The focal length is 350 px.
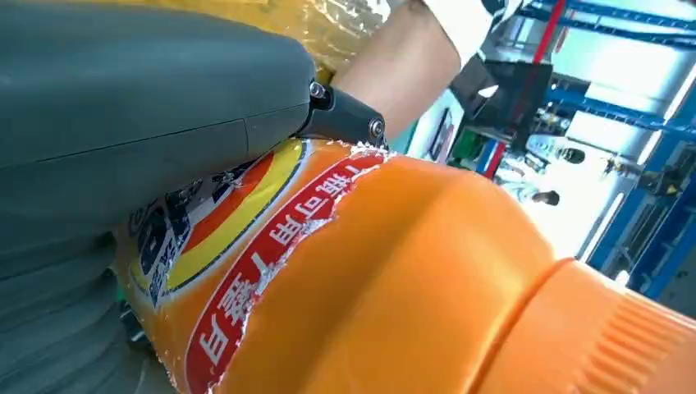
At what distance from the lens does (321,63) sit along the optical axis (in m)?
0.452
